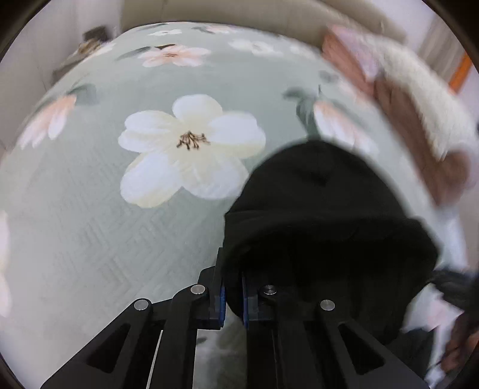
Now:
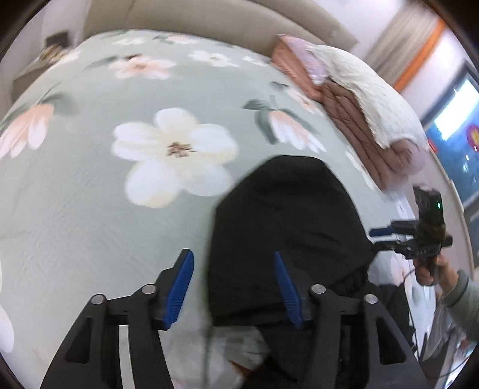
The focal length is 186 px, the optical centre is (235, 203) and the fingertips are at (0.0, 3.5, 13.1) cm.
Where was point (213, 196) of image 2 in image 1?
[218, 198]
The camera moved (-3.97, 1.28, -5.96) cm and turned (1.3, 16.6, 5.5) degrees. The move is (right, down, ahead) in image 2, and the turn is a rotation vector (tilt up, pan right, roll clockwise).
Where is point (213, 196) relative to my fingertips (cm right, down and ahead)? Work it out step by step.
In image 1: (218, 198)
Lens distortion: small
Corrected for the turn = (218, 198) rotated by (-1.3, -16.6, -5.5) degrees = (160, 207)
Parallax in x = 160 - 213 = -53 px
Pixels from centre = 160 - 235 = -75 px
Depth = (focal length × move right - pixels from centre × move ahead) / parallax = (186 × (-3.97) - (-75) × (-5.96)) / (-53) = (-738.42 - 447) / (-53) = -1185.42 / (-53) = 22.4 cm
Right of the camera = (x - centre x) × depth / focal length = (213 - 235) × 22.4 / 186 = -2.6 cm
Down from the camera = (y - centre y) × depth / focal length = (196 - 203) × 22.4 / 186 = -0.8 cm
From the fingertips = (right, down, depth) - fingertips = (-2.6, -0.8, 22.4) - (0.0, 3.5, 13.1) = (-2.6, -4.3, 9.3) cm
Is that point where the fingertips would close? no
